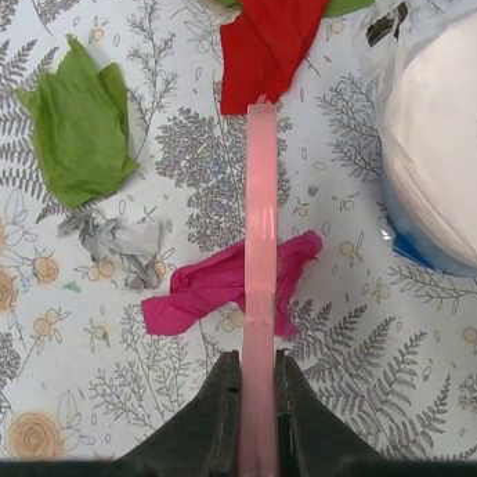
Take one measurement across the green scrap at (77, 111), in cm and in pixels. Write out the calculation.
True span ~ 9.4 cm
Edge pixels: (62, 61), (105, 196)
Apparent span = sqrt((105 - 62)**2 + (196 - 61)**2) = 142 px
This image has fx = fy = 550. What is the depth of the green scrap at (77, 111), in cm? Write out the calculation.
Distance = focal length * true span / apparent span = 550 * 9.4 / 142 = 36.4 cm
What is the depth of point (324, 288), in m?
0.33
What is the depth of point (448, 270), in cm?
30.0
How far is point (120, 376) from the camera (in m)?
0.35
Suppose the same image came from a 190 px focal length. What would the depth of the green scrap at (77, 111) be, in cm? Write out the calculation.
Distance = focal length * true span / apparent span = 190 * 9.4 / 142 = 12.6 cm
